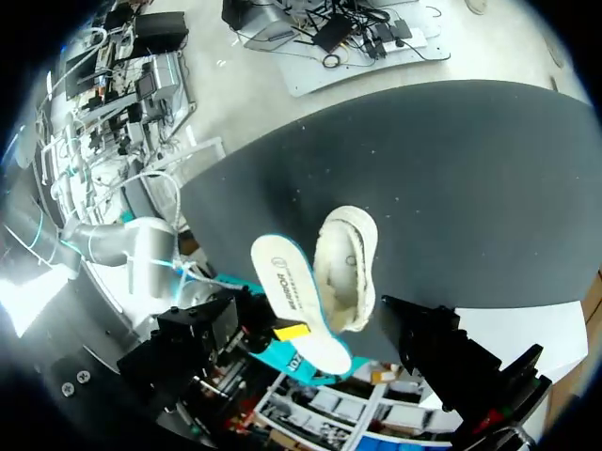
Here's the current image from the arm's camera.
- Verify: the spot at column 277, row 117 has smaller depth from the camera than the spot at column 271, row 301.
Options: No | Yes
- No
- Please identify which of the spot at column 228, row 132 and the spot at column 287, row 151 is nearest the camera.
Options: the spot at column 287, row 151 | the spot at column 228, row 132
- the spot at column 287, row 151
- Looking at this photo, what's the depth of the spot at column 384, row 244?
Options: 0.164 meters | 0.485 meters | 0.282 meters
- 0.282 meters
